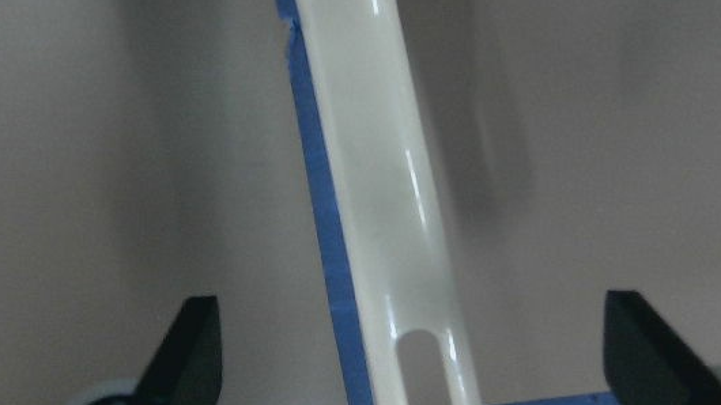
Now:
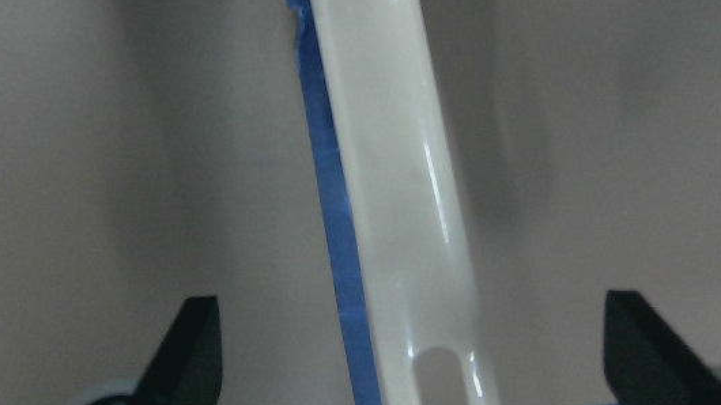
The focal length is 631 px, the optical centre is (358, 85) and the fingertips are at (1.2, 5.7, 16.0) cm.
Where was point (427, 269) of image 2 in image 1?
[407, 255]
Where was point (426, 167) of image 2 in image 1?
[406, 165]
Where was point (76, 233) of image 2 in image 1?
[77, 232]
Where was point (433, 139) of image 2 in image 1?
[412, 140]
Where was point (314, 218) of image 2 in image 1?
[306, 216]
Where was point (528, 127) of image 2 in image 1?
[508, 131]
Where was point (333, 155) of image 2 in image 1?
[323, 156]
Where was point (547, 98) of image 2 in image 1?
[527, 103]
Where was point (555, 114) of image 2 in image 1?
[535, 118]
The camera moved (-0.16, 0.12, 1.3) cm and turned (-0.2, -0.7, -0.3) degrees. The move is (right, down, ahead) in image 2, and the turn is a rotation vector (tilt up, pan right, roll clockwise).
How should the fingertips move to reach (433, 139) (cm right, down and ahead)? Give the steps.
In image 1: (412, 140)
Lens distortion: small, but the parallax is too slight for a reliable depth
Depth ≈ 15.3 cm
Right of the camera = (x - centre x) · depth / focal length = (433 - 358) · 15.3 / 631 = 1.8 cm
Down from the camera = (y - centre y) · depth / focal length = (139 - 85) · 15.3 / 631 = 1.3 cm
Offset = (right, down, depth) - fingertips = (1.8, 1.3, 15.3) - (1.2, 5.7, 16.0) = (0.6, -4.4, -0.7) cm
Between the fingers? no
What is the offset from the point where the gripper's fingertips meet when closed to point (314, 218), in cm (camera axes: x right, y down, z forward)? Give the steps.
In image 1: (306, 216)
Lens distortion: small
Without the rotation = (306, 216) rotated by (0.2, 0.7, 0.3) degrees = (313, 213)
Shift in y = 213 - 218 = -5 px, too small to triangulate
Depth ≈ 21.5 cm
Right of the camera = (x - centre x) · depth / focal length = (314 - 358) · 21.5 / 631 = -1.5 cm
Down from the camera = (y - centre y) · depth / focal length = (218 - 85) · 21.5 / 631 = 4.5 cm
Offset = (right, down, depth) - fingertips = (-1.5, 4.5, 21.5) - (1.2, 5.7, 16.0) = (-2.7, -1.2, 5.5) cm
Between the fingers? no
